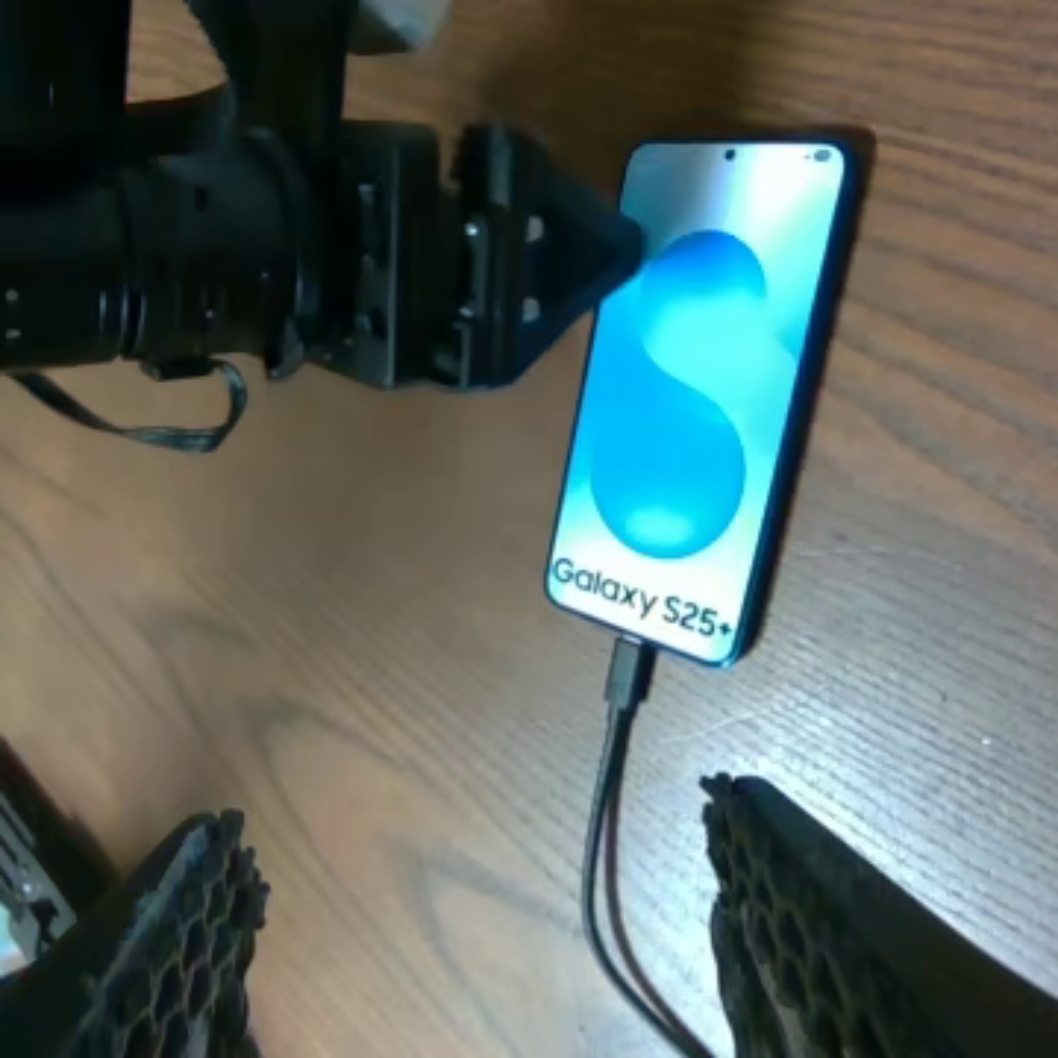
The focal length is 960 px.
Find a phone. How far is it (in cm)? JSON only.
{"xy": [709, 336], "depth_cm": 29.1}
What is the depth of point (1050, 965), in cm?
24.5
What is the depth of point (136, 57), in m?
0.497
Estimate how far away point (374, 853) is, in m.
0.410
